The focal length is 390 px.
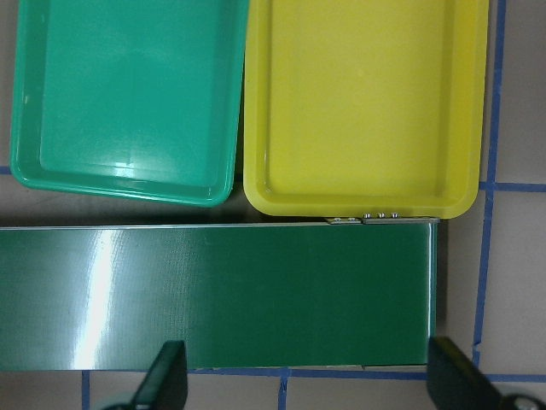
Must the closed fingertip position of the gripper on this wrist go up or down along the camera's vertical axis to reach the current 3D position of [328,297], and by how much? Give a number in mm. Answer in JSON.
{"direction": "down", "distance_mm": 39}

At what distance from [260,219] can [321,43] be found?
0.217 metres

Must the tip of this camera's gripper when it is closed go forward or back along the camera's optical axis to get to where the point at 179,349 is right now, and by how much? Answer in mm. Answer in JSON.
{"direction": "back", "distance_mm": 22}

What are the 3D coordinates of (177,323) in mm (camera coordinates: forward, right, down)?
(411, -104, 126)

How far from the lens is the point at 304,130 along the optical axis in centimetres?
46.4

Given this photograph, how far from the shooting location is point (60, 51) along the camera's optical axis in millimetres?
453

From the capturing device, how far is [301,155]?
0.467 meters

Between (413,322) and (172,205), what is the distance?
0.300m

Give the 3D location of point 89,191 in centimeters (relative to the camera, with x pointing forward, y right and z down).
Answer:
(44.0, -21.1, -1.2)

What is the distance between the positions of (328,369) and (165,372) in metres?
0.410

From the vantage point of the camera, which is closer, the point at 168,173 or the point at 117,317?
the point at 117,317

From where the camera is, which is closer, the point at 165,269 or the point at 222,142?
the point at 165,269

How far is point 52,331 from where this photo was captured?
0.410 m

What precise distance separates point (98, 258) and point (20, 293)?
9.0 cm

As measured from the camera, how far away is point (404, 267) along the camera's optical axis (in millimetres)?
409

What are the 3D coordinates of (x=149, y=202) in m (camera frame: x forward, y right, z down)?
(0.446, -0.145, 0.000)

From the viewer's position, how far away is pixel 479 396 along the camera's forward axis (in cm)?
11.0

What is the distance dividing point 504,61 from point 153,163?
42.9 cm

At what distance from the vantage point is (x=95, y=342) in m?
0.412

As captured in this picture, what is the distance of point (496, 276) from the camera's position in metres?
0.482

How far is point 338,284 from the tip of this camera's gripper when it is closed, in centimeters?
25.6

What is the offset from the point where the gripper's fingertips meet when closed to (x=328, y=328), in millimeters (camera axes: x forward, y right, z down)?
(252, 41, 72)

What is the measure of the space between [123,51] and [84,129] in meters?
0.101

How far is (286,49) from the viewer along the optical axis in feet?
1.497

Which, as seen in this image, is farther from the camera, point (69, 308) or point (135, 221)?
point (135, 221)
